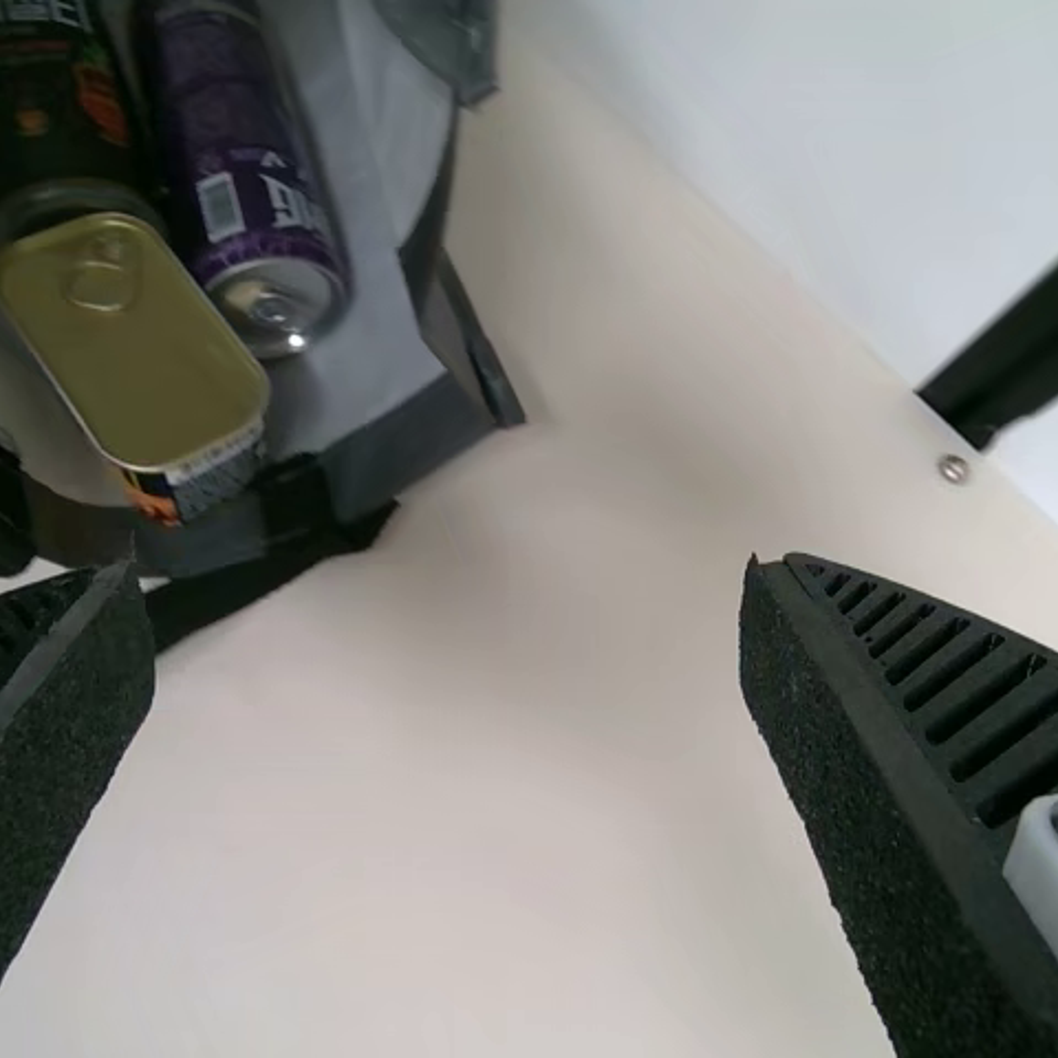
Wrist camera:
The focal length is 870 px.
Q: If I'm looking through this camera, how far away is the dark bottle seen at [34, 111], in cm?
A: Looks like 29.0 cm.
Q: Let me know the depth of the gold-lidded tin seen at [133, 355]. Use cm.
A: About 27.7 cm.
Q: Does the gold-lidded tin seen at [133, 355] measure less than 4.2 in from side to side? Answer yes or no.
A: yes
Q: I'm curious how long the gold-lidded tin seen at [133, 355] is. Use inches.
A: 4.1 in end to end.
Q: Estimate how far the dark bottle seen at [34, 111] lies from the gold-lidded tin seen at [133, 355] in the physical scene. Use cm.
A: Estimated: 9.6 cm.
